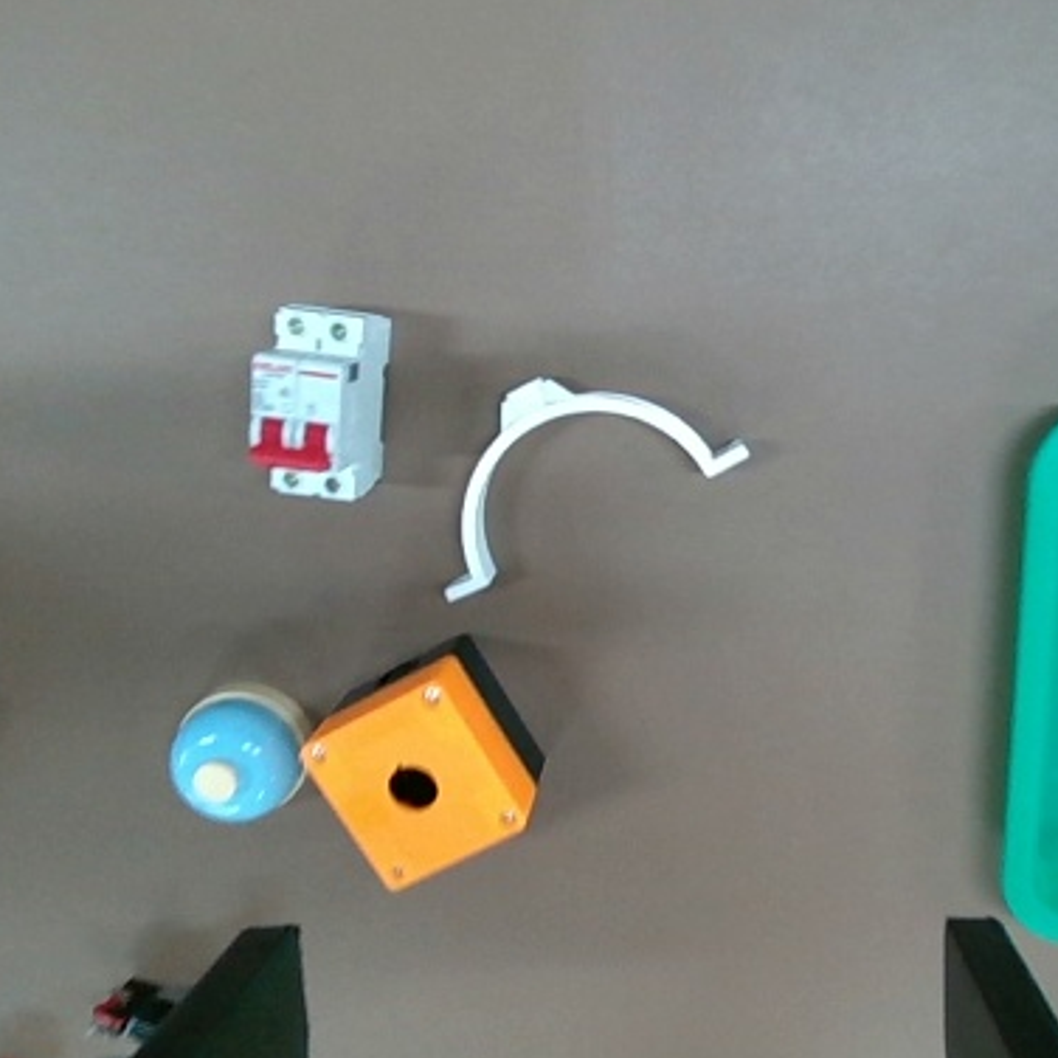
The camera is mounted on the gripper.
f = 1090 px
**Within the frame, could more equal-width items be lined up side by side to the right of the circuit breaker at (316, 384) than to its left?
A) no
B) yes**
B)

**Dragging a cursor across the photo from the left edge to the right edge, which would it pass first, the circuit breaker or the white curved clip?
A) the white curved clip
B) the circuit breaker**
B)

